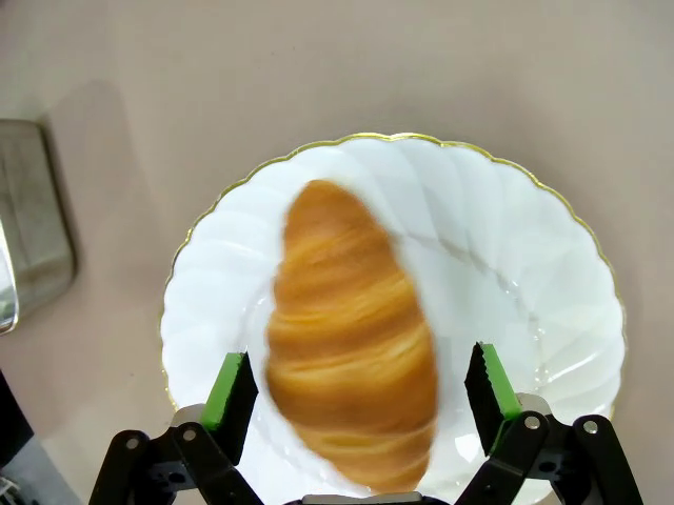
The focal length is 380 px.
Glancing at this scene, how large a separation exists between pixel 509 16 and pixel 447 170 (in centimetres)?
7.4

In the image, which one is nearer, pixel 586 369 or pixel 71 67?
pixel 586 369

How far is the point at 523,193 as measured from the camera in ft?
0.421

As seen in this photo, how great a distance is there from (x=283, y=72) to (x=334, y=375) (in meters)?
0.121

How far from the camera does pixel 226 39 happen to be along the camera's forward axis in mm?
147

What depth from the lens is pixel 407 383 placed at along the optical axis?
120 millimetres

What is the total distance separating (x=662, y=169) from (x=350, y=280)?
0.149 metres

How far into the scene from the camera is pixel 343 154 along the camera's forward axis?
138 mm

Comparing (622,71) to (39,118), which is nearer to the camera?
(622,71)

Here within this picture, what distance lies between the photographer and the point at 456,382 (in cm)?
16.0

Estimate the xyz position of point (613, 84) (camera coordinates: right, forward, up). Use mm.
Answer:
(117, 119, 74)

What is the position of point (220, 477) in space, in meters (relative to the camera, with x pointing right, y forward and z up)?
(-0.028, 0.078, -0.052)

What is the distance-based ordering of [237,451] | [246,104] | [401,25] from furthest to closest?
[246,104]
[401,25]
[237,451]

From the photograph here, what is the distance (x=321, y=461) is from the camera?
0.603 ft

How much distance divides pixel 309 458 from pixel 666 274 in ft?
0.668

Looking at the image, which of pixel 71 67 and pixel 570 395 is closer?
pixel 570 395

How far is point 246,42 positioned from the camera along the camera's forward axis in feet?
0.478

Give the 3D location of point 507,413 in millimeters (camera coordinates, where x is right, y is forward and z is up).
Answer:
(49, 97, -45)

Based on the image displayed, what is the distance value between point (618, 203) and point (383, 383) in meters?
0.124

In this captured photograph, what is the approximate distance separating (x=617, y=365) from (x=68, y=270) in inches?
11.44

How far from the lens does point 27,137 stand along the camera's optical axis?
163mm

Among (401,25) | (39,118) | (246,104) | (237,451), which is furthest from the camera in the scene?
(39,118)

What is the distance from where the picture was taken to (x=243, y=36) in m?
0.145
